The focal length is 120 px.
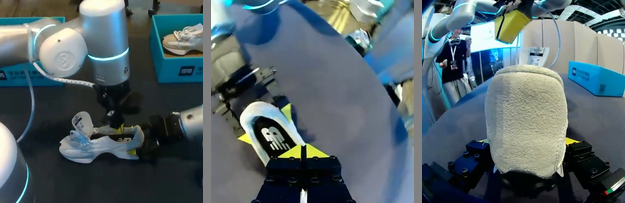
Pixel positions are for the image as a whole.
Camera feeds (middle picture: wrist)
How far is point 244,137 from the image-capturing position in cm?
18.0

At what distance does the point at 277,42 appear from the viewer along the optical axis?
0.30 m

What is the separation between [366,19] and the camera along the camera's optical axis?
1.44m

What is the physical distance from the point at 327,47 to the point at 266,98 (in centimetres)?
22.3

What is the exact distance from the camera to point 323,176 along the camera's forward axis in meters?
0.07

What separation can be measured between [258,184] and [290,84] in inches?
10.10

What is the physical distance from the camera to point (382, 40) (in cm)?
52.4

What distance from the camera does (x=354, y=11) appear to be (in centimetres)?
143.3

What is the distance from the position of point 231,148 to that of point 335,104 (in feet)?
0.91

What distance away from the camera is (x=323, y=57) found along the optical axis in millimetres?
318

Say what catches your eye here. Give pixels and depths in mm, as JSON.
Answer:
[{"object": "black insole", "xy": [271, 137], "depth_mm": 208}]

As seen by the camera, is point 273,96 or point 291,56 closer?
point 273,96

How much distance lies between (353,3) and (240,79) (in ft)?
6.77

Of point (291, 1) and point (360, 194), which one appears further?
point (291, 1)

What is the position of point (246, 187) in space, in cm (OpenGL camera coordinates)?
(-15.3, -21.1, -20.4)

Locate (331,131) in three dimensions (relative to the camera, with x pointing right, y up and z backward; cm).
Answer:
(4.5, -7.1, -27.7)

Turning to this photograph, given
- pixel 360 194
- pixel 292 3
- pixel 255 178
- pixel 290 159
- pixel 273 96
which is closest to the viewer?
pixel 290 159

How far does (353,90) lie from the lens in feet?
1.03
